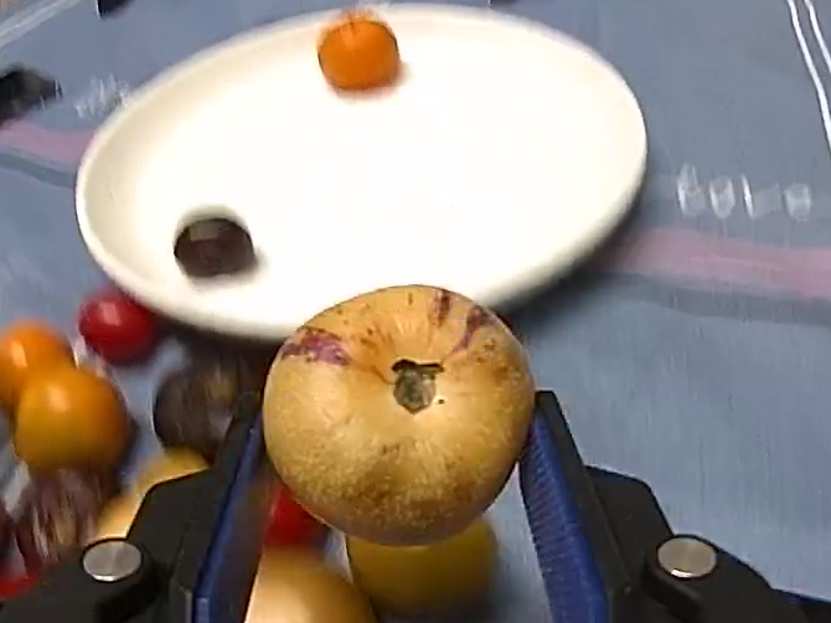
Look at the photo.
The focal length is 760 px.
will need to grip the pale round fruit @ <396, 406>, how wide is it 3.8 cm
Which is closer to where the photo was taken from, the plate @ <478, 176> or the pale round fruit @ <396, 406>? the pale round fruit
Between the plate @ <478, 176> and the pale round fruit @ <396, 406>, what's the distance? 25.0 cm
